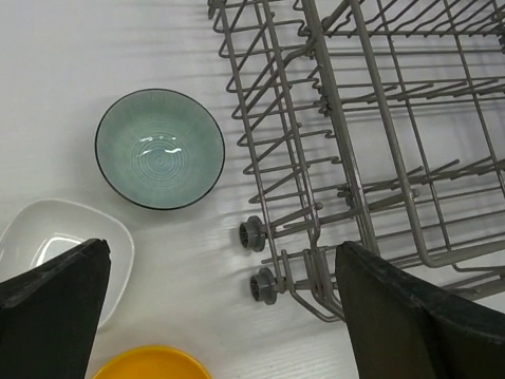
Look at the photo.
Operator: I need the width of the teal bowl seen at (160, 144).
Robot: 11.2 centimeters
